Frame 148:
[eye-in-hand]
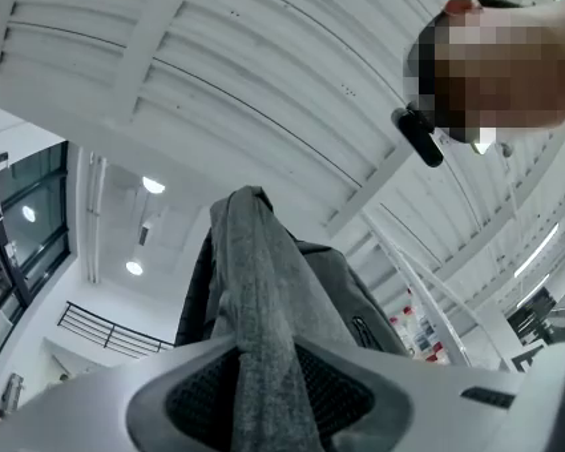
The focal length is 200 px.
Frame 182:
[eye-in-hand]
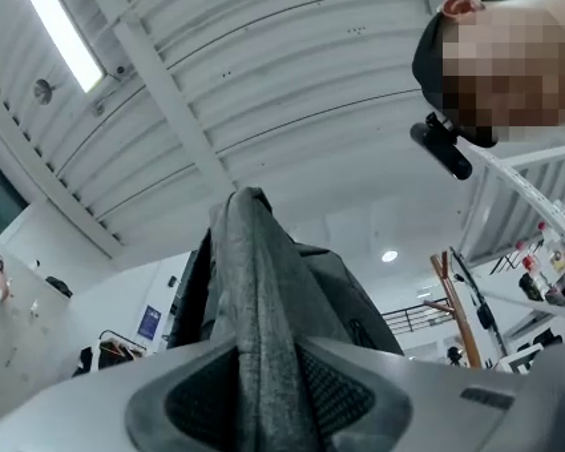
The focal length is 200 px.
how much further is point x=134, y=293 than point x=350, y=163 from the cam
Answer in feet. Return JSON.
{"value_ft": 2.4}

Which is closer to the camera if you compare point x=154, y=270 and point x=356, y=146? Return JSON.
{"value": "point x=356, y=146"}

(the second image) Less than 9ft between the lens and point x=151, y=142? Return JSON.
{"value": true}

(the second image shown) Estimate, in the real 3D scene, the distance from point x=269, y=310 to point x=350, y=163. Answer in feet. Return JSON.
{"value_ft": 5.8}

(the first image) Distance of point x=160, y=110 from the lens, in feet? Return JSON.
{"value_ft": 4.0}

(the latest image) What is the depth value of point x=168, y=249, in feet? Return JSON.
{"value_ft": 7.0}

